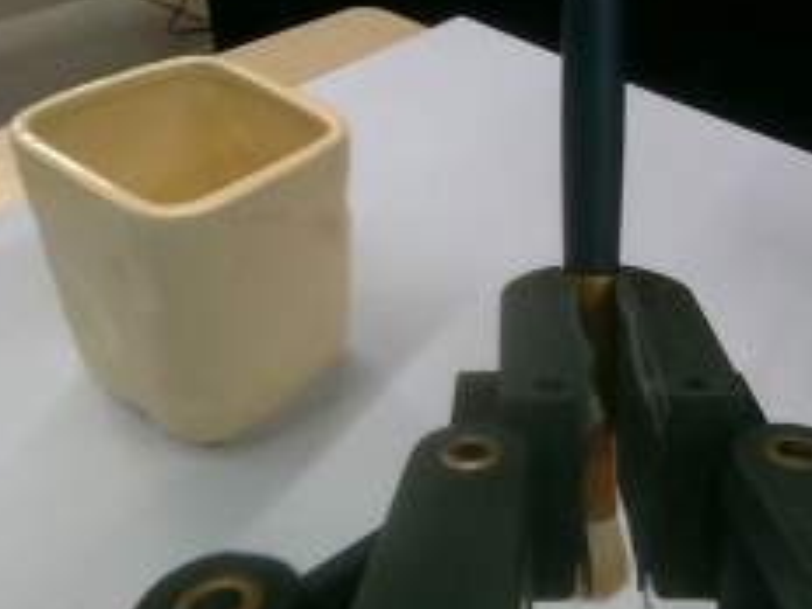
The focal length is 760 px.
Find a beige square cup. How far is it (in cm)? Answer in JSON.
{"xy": [180, 155], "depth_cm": 29.3}
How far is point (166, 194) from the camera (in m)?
0.29
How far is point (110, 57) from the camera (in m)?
1.79
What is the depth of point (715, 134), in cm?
53.5
